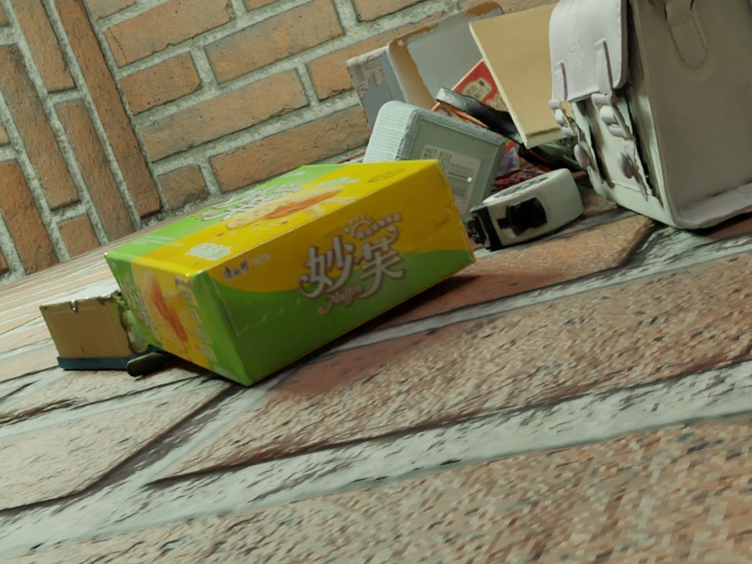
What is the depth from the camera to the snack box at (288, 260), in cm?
65.2
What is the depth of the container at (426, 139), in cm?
81.9
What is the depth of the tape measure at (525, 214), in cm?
69.5
